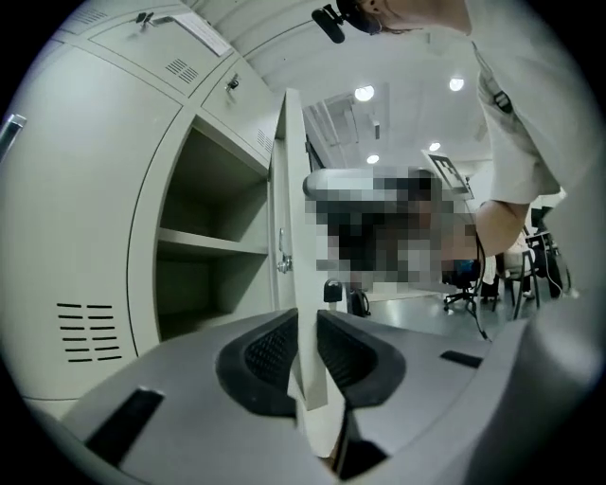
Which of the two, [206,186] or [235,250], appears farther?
[206,186]

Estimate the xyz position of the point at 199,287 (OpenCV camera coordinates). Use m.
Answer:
(-0.447, 0.196, 0.508)

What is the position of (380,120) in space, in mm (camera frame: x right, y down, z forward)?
(2356, -3788, 3365)

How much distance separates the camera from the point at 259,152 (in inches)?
13.70

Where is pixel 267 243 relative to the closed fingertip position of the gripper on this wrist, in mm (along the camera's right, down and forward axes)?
(-117, -46, 298)

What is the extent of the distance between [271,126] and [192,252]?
47.8 cm

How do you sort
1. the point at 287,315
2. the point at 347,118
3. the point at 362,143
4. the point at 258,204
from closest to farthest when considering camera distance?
the point at 287,315, the point at 258,204, the point at 347,118, the point at 362,143

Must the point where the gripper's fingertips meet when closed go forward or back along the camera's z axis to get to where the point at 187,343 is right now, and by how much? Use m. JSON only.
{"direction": "back", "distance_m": 0.060}

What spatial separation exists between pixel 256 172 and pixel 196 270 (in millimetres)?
471

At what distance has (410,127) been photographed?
339.9 centimetres

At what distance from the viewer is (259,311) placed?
0.390 meters

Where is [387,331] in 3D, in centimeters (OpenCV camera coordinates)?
(4.7, 5.1, 6.7)

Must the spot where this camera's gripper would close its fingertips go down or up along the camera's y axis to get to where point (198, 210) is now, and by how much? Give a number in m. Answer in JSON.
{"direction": "up", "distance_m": 0.183}

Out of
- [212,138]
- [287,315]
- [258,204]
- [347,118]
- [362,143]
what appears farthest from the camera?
[362,143]

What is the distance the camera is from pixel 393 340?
57 millimetres

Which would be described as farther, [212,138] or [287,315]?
[212,138]

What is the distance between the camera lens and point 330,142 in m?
4.149

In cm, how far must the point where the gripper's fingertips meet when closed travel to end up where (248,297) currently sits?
38.5

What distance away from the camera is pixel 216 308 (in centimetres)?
51.1

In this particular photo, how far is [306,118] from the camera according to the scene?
2971mm

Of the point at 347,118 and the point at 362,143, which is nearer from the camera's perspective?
the point at 347,118

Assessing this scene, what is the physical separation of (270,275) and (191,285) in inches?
15.24

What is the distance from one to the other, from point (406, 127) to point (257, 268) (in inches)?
241.24

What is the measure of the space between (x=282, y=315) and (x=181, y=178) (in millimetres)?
494

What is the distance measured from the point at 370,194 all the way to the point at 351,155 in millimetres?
6057

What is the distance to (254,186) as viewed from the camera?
445mm

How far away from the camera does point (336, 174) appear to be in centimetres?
11.6
